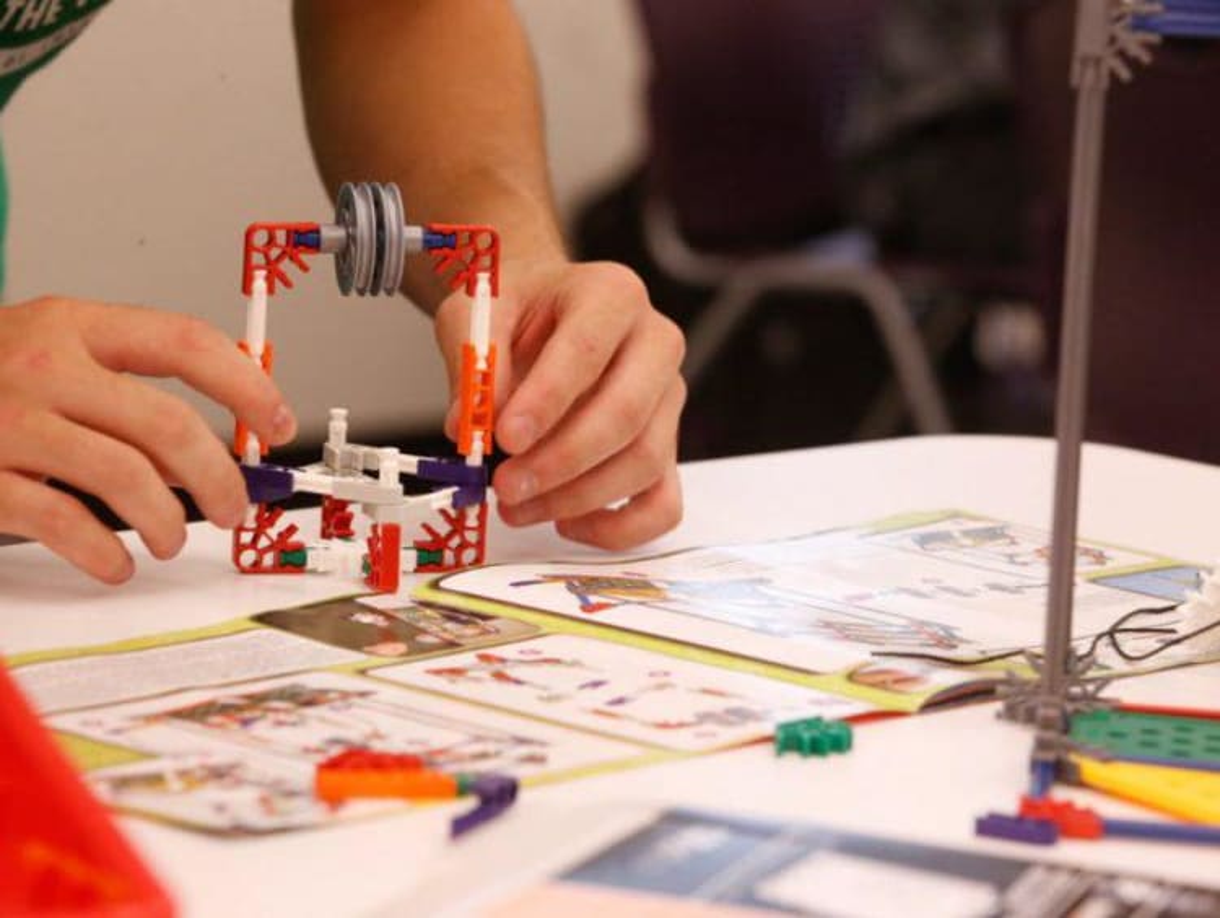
Longest side of the purple plastic connector seen at (1017, 829) — how long in cm? -> 2.2 cm
What's the minimum gripper opening that fits around the white plastic rod seen at (482, 319) in cm? -> 0.7 cm
Length of the white plastic rod seen at (482, 319) in cm? -> 3.3 cm
